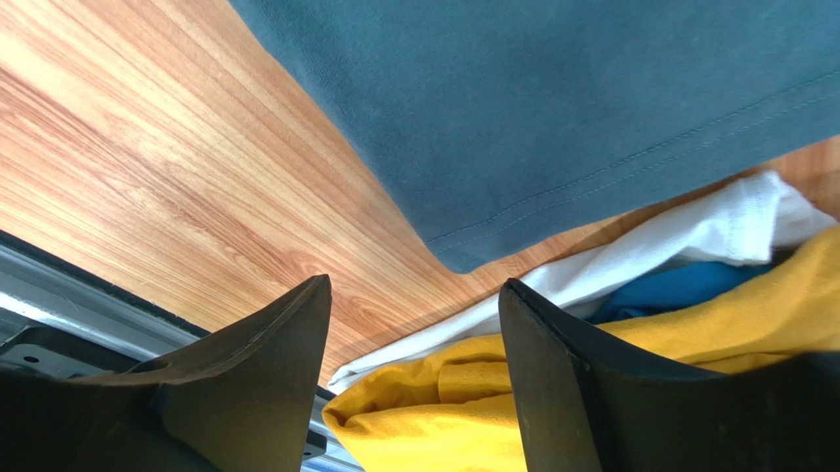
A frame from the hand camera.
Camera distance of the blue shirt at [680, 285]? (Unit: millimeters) 154 millimeters
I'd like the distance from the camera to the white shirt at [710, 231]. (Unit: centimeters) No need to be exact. 14 centimeters
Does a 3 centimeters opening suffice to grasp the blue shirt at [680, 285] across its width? yes
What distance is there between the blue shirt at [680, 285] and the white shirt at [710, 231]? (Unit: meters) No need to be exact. 0.02 meters
